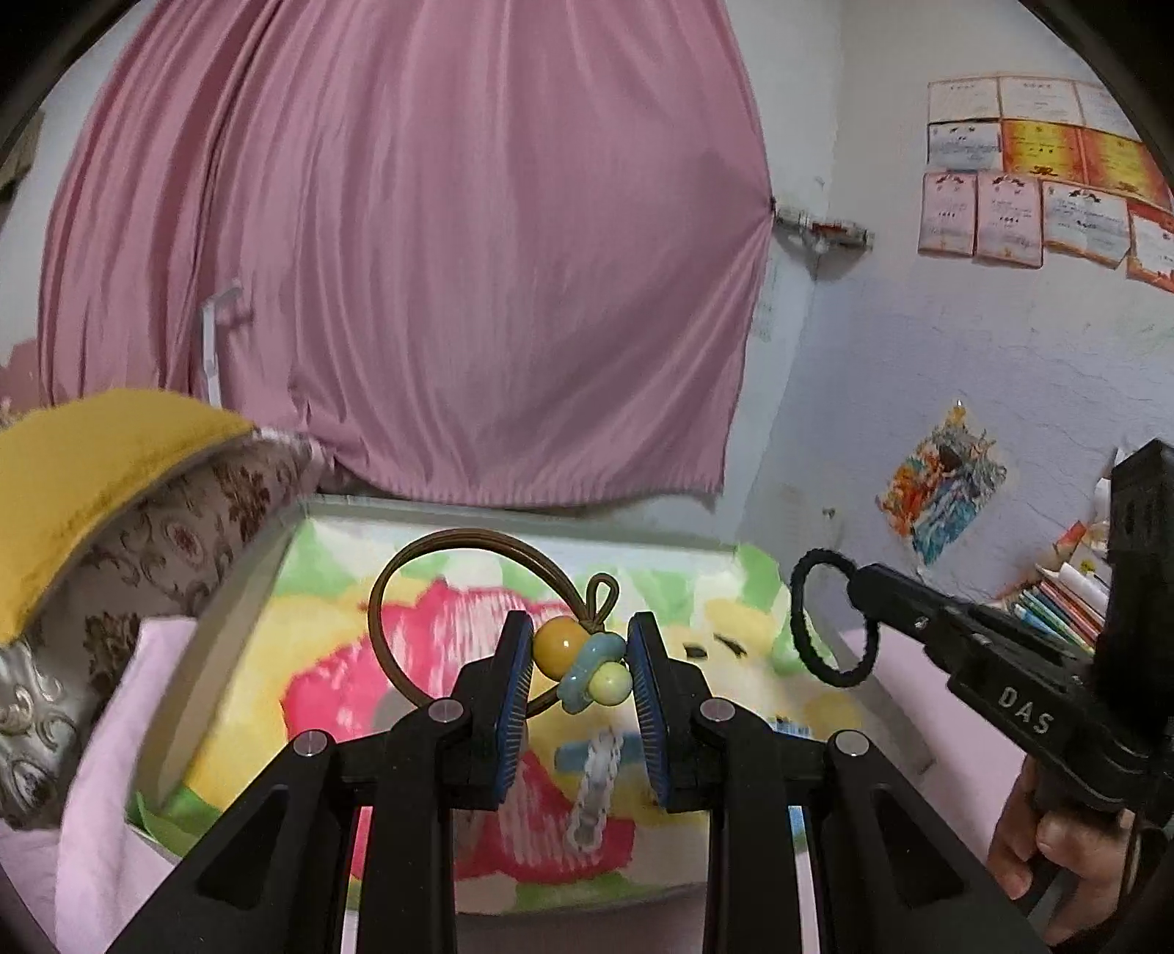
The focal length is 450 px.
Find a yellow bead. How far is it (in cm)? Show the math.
Position in the image: (560, 637)
Edges: (540, 669), (574, 618)
Apparent size = √((574 - 540)² + (669 - 618)²) = 61 px
Physical size ≈ 1.6 cm
Distance = focal length · physical size / apparent size = 450 · 1.6 / 61 = 11.8 cm
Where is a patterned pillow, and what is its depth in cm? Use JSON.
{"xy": [246, 478], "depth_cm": 61.0}
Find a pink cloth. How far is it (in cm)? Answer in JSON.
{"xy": [491, 227], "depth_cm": 94.0}
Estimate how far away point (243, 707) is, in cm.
14.7
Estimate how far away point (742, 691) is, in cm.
23.9
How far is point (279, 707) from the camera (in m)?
0.157
